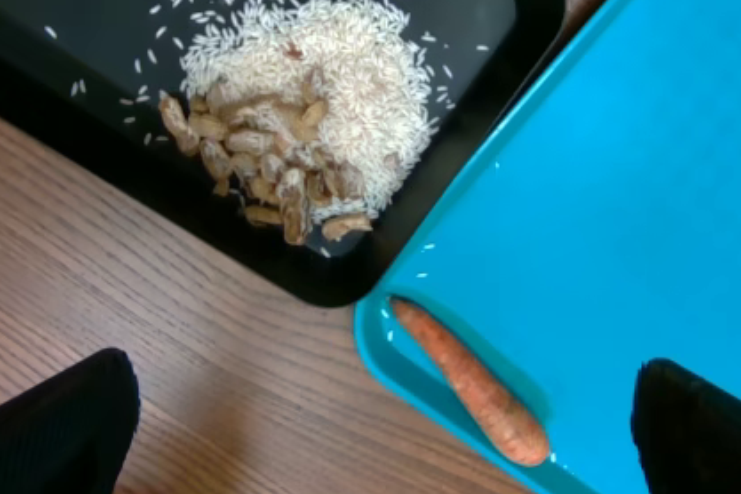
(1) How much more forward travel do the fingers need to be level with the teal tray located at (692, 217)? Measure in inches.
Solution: Looks like 8.0 inches.
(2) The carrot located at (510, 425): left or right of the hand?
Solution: For the carrot, it's right.
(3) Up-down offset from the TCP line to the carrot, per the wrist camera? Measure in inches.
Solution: Looks like 7.1 inches down.
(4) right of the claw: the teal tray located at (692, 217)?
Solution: yes
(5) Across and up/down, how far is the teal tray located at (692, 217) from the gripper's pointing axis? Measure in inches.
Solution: Move 6.6 inches right and 3.4 inches down.
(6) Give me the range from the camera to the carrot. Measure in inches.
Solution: I'd estimate 12.0 inches.
